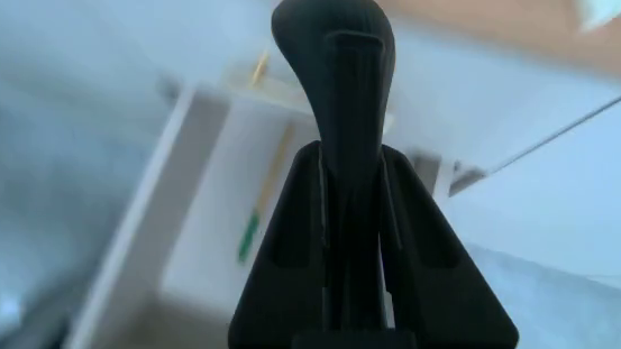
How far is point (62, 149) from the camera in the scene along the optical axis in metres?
0.952

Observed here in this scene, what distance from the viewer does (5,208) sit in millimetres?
931

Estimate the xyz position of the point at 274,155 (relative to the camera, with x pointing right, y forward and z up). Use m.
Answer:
(-0.053, 0.550, 0.029)

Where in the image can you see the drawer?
(179,189)

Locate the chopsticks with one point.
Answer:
[259, 207]

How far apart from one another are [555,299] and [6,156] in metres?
1.371

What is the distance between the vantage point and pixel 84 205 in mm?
920

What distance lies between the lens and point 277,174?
0.552 meters

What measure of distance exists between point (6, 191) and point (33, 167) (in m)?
0.084

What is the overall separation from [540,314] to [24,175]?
127.9 cm

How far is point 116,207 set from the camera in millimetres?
912

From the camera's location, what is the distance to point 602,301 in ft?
2.608

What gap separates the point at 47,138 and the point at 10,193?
15.9 centimetres

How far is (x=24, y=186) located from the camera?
36.96 inches

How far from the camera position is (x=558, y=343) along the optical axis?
78.6 cm

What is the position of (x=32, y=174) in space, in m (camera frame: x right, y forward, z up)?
(-0.701, 0.944, 0.001)
